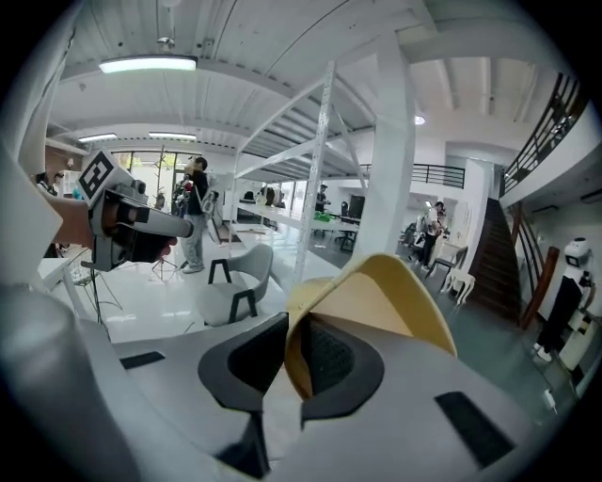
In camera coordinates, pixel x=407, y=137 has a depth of 643 millimeters.
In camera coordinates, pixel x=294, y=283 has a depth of 776 millimeters.
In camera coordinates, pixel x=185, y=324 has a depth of 1061 millimeters.
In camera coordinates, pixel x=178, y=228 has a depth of 151 millimeters.
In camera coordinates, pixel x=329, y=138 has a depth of 1262 millimeters.
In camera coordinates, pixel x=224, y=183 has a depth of 4311 millimeters.
